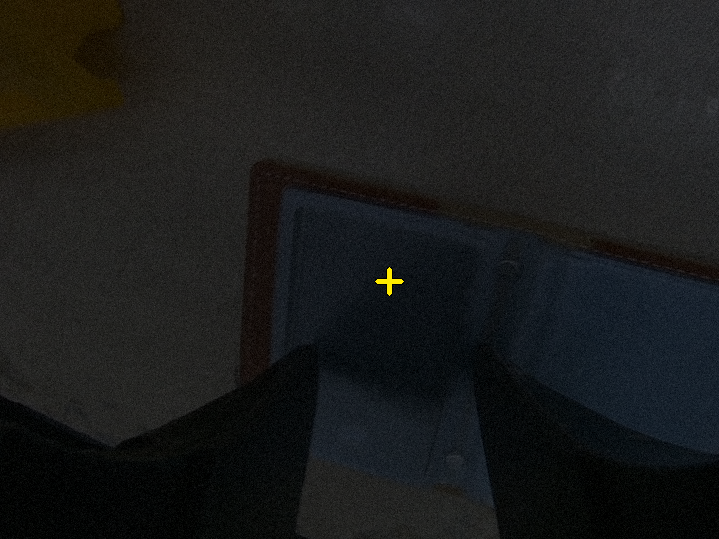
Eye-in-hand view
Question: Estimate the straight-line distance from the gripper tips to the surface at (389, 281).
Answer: 25 mm

